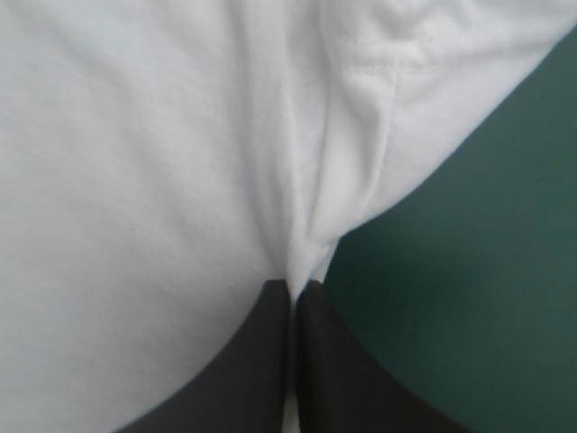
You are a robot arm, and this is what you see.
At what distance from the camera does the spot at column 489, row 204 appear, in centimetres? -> 14.3 cm
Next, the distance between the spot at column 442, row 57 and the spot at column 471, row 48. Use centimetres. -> 0.9 cm
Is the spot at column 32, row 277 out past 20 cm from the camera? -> No
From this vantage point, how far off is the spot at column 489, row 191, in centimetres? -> 14.2 cm
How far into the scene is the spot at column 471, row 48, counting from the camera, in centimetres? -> 12.8 cm
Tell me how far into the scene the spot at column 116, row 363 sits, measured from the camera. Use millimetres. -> 158 mm
